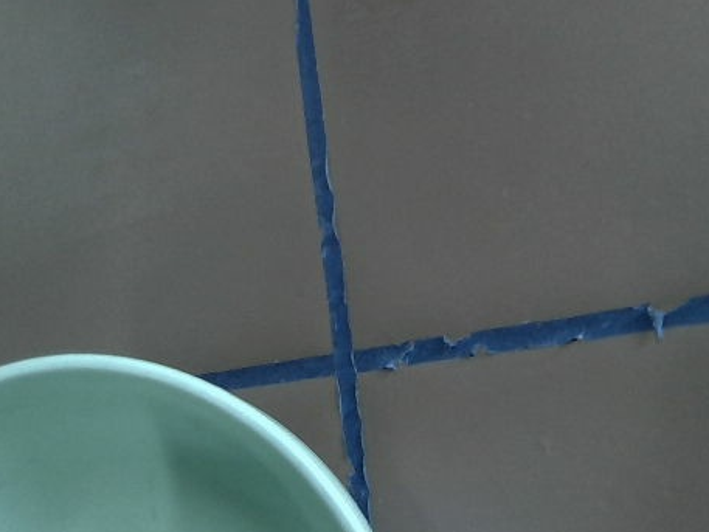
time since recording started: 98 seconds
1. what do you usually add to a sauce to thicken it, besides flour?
cornstarch
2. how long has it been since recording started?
98 seconds
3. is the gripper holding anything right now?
no gripper is visible, so can't tell
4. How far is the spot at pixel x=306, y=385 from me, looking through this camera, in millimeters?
Estimated at 323 mm.
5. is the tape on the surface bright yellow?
no, it's blue
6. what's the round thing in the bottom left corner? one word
bowl
